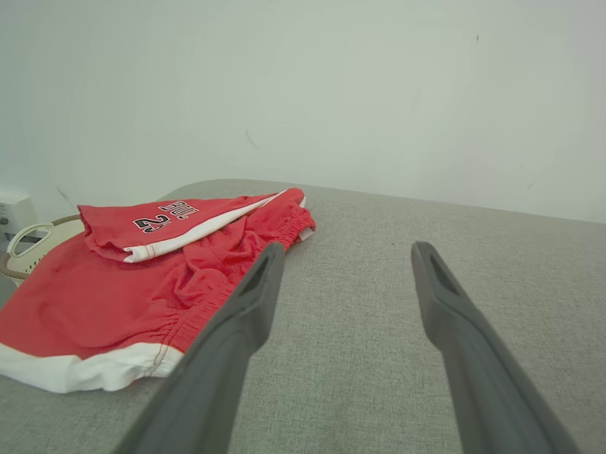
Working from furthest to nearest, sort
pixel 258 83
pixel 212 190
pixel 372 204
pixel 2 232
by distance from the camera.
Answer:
pixel 2 232 > pixel 258 83 > pixel 212 190 > pixel 372 204

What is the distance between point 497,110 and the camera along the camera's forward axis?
1.750 ft

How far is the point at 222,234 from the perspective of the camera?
1.035ft

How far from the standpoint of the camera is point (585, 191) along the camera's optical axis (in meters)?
0.561

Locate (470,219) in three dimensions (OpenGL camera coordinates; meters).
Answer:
(0.214, 0.009, -0.392)

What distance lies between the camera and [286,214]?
320 mm

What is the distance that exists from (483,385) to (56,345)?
25.4 cm

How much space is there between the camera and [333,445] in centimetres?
17.3

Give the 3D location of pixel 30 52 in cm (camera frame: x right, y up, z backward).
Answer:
(-53.0, 34.1, -65.1)

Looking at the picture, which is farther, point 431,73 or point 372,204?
point 431,73

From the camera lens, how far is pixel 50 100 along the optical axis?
684 mm

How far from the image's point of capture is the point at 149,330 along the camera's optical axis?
201mm

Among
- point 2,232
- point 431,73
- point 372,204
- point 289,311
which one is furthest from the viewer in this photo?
point 2,232

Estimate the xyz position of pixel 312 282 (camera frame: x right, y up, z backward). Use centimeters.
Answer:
(0.7, -4.6, -27.3)

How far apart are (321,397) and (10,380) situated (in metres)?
0.193

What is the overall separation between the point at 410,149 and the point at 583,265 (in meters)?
0.359

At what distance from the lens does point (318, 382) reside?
0.659 feet

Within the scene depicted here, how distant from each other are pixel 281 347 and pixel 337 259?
0.105m

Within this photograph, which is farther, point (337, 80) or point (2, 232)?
point (2, 232)

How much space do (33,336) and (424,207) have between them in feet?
1.319

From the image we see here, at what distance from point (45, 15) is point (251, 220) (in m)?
0.645

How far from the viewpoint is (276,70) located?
1.914 ft

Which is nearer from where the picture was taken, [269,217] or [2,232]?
[269,217]
